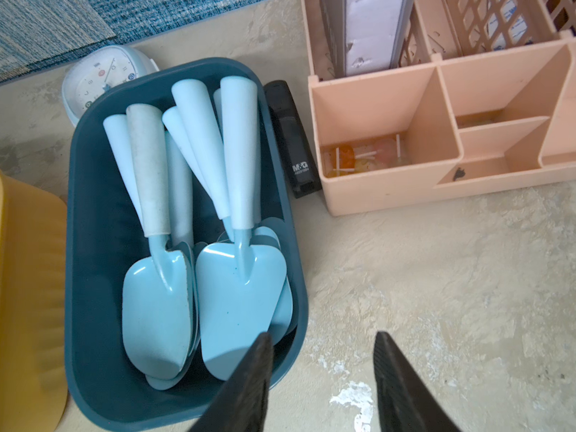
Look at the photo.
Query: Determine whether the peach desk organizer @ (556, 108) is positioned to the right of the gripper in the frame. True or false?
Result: True
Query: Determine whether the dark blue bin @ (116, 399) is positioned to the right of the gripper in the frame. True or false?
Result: False
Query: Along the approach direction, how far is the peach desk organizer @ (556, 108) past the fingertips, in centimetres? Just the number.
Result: 11.5
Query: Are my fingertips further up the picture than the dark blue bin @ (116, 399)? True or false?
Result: True
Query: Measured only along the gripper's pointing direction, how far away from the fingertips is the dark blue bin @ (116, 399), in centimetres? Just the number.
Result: 3.0
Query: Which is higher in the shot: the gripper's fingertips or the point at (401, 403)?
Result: The gripper's fingertips
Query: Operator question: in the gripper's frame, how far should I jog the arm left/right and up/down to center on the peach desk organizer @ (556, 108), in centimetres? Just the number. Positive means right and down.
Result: (15.6, -7.4)
